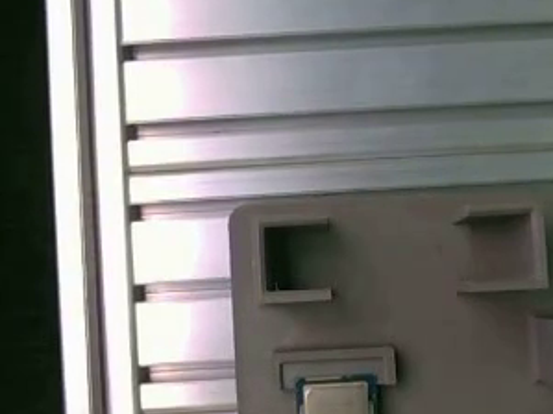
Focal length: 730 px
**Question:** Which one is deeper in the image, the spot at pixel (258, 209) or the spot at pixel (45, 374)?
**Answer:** The spot at pixel (45, 374)

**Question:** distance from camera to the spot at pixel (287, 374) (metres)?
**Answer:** 0.339 metres

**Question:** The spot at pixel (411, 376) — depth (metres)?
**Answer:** 0.344 metres

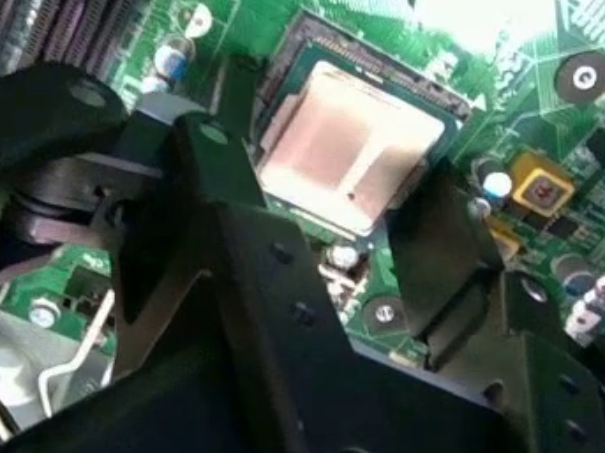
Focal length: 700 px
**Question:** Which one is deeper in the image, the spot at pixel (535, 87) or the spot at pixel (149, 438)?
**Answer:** The spot at pixel (535, 87)

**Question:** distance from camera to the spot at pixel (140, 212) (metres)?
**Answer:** 0.110 metres

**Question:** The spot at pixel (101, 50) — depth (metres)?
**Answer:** 0.139 metres

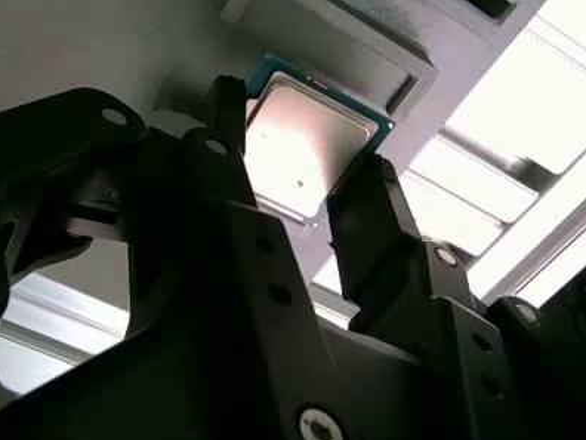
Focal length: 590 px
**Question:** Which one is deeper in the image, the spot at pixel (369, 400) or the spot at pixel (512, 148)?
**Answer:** The spot at pixel (512, 148)

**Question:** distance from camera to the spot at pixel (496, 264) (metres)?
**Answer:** 0.221 metres

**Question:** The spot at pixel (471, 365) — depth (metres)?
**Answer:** 0.089 metres

